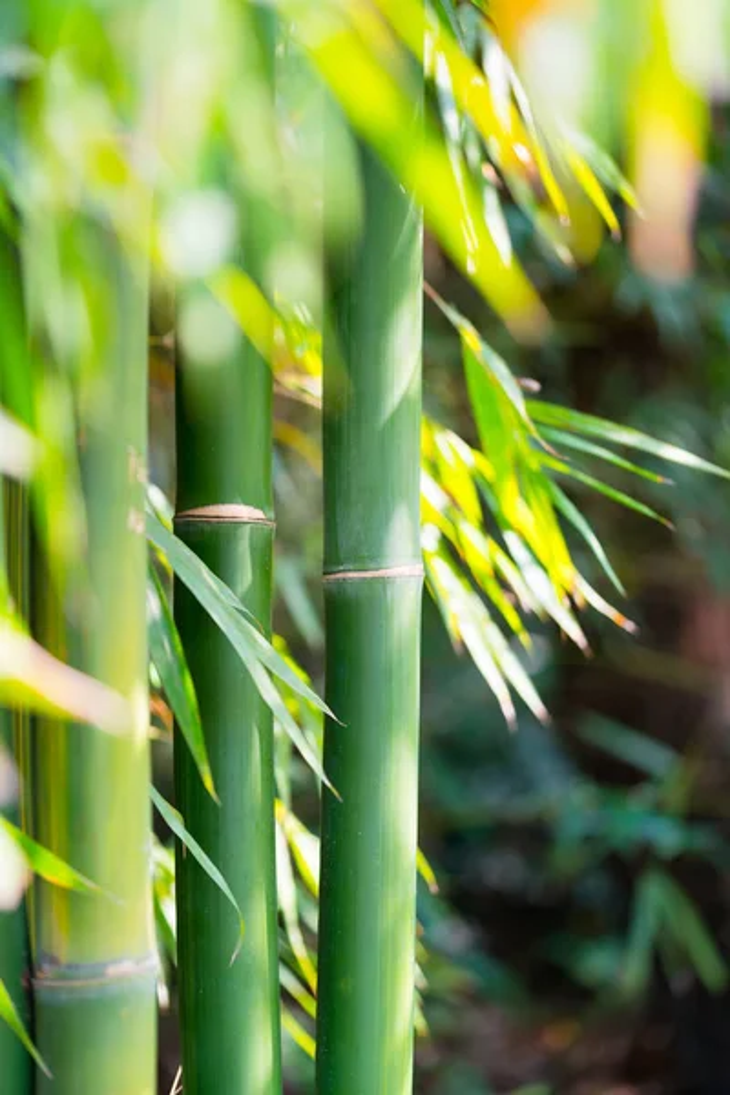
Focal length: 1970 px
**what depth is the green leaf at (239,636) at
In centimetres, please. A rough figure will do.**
86

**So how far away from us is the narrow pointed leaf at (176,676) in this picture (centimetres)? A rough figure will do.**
91

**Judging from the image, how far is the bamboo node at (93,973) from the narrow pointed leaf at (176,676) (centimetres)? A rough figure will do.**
15

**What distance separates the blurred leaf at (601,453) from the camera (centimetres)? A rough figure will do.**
113

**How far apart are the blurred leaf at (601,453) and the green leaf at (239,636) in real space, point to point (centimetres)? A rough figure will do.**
34

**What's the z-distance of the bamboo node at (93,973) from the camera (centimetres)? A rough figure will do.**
83

